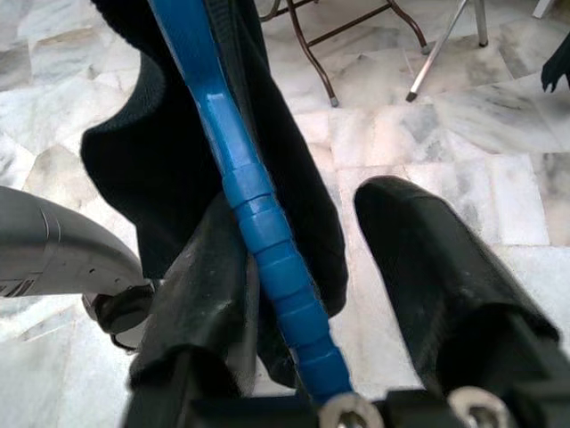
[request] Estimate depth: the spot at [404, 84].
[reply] around 122.7 cm
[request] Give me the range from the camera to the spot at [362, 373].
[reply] around 73.0 cm
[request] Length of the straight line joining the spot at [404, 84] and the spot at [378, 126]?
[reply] around 23.5 cm
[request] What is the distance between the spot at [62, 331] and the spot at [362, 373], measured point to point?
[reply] around 67.2 cm
